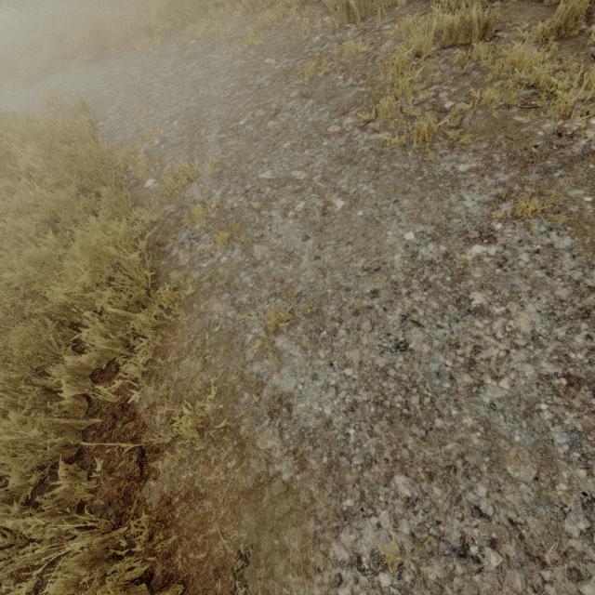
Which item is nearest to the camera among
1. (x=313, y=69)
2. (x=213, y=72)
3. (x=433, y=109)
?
(x=433, y=109)

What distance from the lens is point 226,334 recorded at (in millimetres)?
2381

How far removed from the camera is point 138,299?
2629 millimetres

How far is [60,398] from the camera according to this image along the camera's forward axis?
254 cm

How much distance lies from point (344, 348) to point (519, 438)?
1.02 m

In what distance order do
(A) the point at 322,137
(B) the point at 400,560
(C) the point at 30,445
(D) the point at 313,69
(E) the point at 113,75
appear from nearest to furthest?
(B) the point at 400,560 → (C) the point at 30,445 → (A) the point at 322,137 → (D) the point at 313,69 → (E) the point at 113,75

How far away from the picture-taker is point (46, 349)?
2621 millimetres

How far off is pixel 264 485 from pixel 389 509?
701 millimetres

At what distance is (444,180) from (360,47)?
9.49ft

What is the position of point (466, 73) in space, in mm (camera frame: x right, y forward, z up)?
(1760, 3104, 2332)

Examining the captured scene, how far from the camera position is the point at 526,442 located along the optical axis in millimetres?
1487

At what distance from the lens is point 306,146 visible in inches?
131

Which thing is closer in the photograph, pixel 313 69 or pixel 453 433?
pixel 453 433

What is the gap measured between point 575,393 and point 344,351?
1212 mm

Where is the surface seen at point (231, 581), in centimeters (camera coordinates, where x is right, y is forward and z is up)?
(-35, 157, -150)

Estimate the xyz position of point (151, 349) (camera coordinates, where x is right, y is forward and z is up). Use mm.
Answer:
(-1235, 2510, -435)

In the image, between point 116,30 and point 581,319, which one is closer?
point 581,319

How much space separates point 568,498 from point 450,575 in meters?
0.64

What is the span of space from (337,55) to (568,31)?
2.51 meters

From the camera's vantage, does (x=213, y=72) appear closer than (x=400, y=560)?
No

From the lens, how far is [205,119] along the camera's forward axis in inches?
176

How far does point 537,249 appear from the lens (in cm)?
195

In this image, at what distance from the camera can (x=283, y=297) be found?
2.39 m
